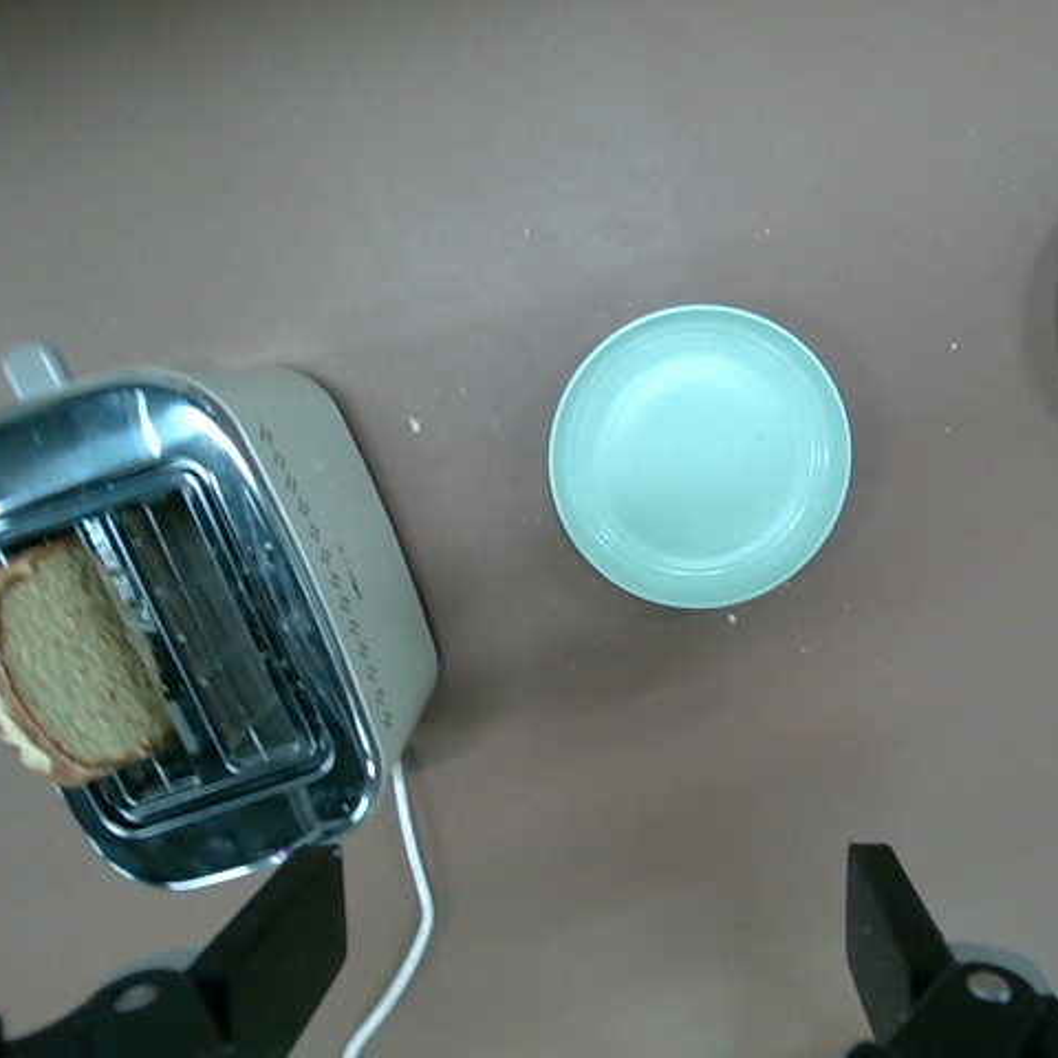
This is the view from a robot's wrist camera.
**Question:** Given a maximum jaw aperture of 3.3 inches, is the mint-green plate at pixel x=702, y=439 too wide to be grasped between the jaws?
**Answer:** yes

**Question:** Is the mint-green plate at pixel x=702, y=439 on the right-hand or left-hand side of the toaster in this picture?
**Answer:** right

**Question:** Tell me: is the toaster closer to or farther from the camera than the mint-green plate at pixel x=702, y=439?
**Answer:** closer

